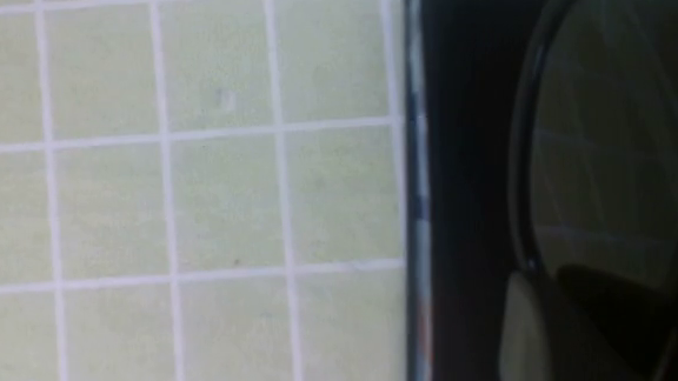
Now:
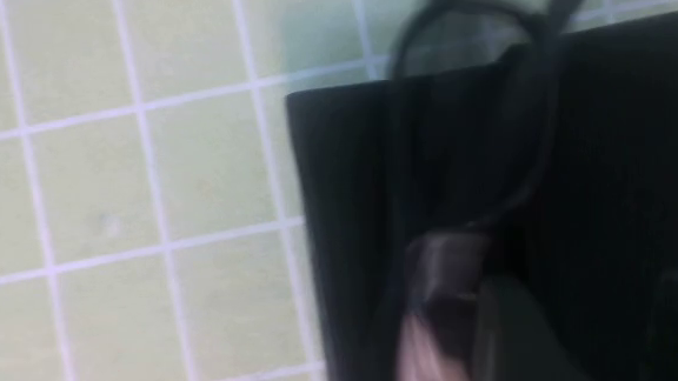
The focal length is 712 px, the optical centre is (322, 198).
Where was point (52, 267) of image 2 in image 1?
[166, 134]
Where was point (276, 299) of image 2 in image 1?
[379, 192]
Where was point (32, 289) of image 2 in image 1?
[144, 154]
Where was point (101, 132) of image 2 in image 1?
[228, 8]
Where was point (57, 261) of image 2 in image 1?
[171, 129]
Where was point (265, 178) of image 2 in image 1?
[383, 73]
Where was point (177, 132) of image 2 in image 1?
[302, 17]
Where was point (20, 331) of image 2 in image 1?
[128, 192]
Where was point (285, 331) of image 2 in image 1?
[385, 224]
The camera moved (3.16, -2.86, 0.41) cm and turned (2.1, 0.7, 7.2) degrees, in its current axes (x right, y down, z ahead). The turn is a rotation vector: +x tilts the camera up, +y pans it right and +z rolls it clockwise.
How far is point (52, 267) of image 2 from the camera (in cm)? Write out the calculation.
Match in image 1: (166, 134)
Lens distortion: small
Corrected for the turn = (166, 134) rotated by (-2.1, -0.7, -7.2) degrees = (152, 181)
Parallax in x = 152 − 52 = 100 px
Pixels from centre = 152 − 322 = -170 px
Depth = (focal length × move right − pixels from centre × move ahead) / parallax = (712 × 3.16 − (-170) × 0.41) / 100 = (2249.92 − (-69.7)) / 100 = 2319.62 / 100 = 23.2 cm
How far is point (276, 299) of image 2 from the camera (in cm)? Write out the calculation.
Match in image 1: (379, 192)
Lens distortion: small
Corrected for the turn = (379, 192) rotated by (-2.1, -0.7, -7.2) degrees = (371, 211)
Parallax in x = 371 − 276 = 95 px
Pixels from centre = 371 − 322 = 49 px
Depth = (focal length × move right − pixels from centre × move ahead) / parallax = (712 × 3.16 − 49 × 0.41) / 95 = (2249.92 − 20.09) / 95 = 2229.83 / 95 = 23.5 cm
